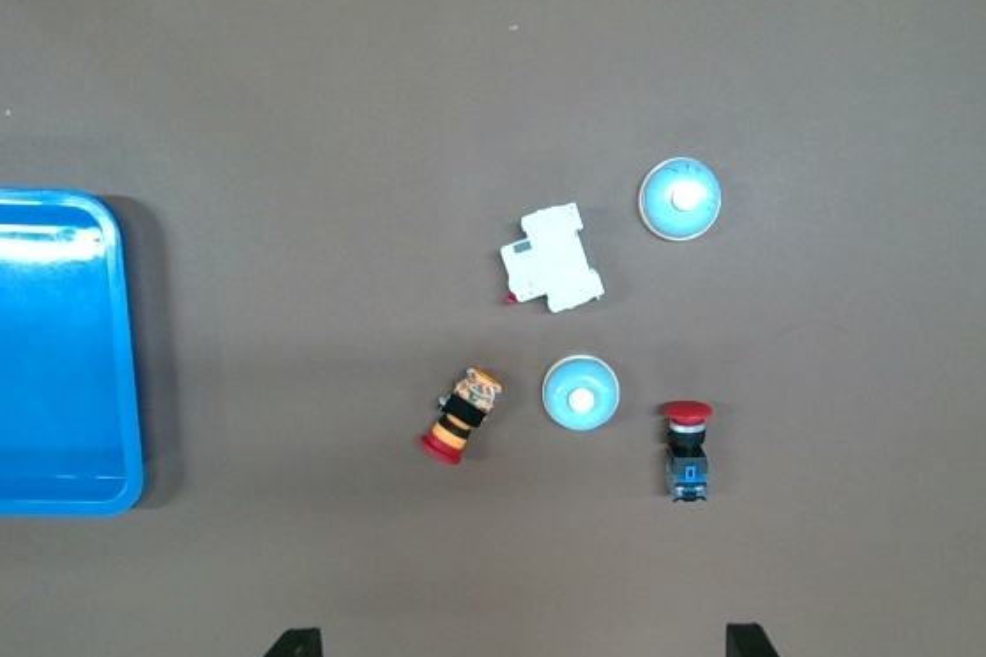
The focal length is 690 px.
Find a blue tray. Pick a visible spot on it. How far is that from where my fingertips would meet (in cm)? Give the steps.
Where the fingertips would meet: pixel (524, 638), depth ≈ 16.4 cm
Blue tray: pixel (68, 394), depth ≈ 57.6 cm
Forward = object depth - fingertip depth = 57.6 - 16.4 = 41.2 cm
Right of the fingertips ≈ -41.6 cm
Down from the fingertips ≈ -5.5 cm
Total distance = sqrt(forward^2 + right^2 + down^2) = sqrt(41.2^2 + (-41.6)^2 + (-5.5)^2) = 58.8 cm
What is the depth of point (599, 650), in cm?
62.2
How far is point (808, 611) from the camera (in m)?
0.615
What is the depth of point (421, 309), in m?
0.565
